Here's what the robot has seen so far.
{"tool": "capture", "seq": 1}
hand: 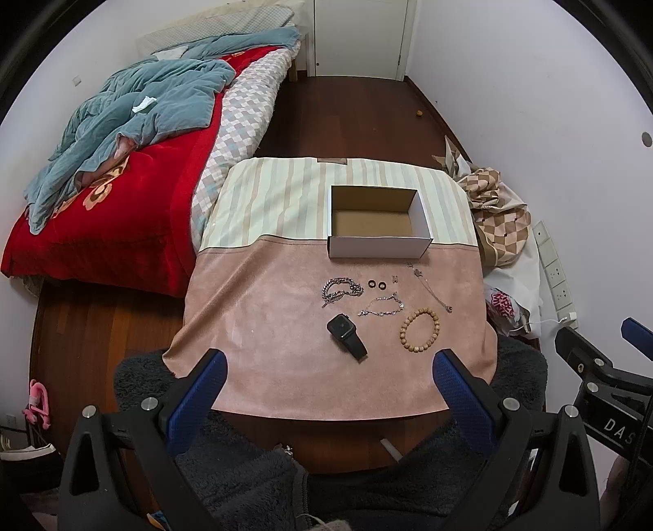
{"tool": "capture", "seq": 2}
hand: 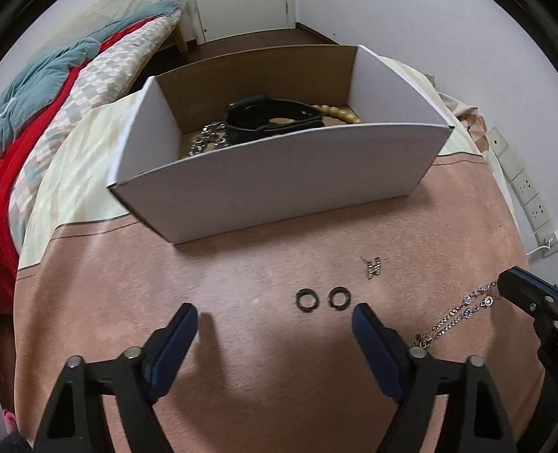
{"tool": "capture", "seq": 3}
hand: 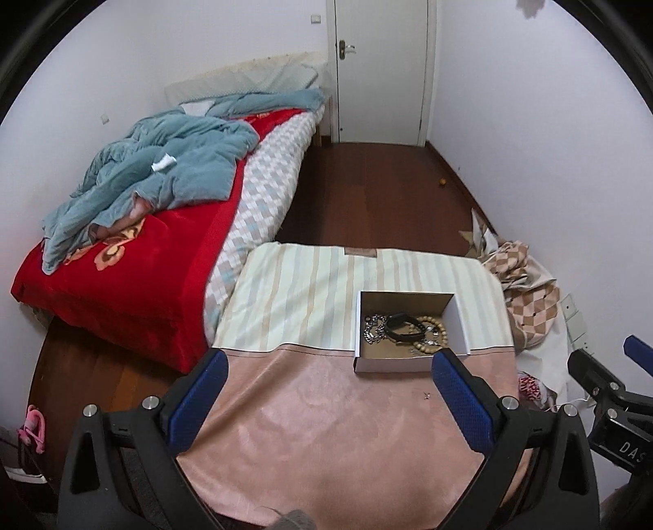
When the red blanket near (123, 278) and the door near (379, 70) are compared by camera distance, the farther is the door.
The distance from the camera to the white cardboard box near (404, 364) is 35.5 centimetres.
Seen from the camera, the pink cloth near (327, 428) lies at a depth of 33.3 centimetres.
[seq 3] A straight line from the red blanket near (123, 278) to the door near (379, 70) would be 232.0 centimetres long.
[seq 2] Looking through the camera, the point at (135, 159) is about 10.3 centimetres away.
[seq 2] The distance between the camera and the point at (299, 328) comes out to 11.7 centimetres.
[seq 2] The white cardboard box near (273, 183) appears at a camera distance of 11.1 centimetres.
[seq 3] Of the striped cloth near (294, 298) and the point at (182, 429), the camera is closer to the point at (182, 429).
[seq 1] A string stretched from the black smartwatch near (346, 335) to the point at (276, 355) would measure 11.9 centimetres.
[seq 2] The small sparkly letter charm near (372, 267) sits 13.1 centimetres from the camera.
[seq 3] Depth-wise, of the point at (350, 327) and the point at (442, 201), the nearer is the point at (350, 327).
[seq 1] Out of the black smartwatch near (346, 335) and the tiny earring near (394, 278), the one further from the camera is the tiny earring.
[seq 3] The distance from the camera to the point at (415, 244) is 124.6 centimetres.
